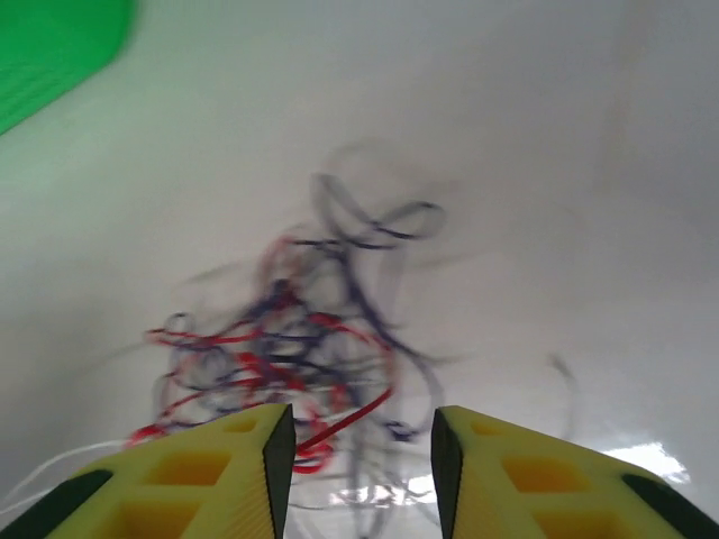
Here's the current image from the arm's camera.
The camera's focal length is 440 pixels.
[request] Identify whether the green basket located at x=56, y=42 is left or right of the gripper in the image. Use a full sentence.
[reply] For alignment with the green basket located at x=56, y=42, the direction of travel is left.
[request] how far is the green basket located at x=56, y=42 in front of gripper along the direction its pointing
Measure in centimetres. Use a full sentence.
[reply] The green basket located at x=56, y=42 lies ahead of the gripper tips, along the gripper axis, by 14 centimetres.
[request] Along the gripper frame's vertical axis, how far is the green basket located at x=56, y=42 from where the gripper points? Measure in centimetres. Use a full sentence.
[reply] The up/down move of the end effector in its own frame that lines it up with the green basket located at x=56, y=42 is 8 centimetres up.
